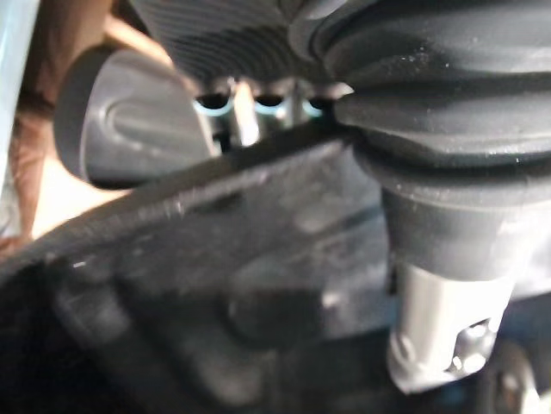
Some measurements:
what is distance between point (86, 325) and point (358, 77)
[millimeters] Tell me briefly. Best guess: 153 millimetres.
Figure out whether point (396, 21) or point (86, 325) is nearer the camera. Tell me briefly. point (396, 21)
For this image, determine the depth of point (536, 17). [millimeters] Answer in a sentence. The camera is 44 millimetres from point (536, 17).
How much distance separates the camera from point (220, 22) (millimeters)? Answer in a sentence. It's 80 millimetres away.
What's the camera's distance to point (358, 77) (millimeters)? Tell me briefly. Roughly 66 millimetres.
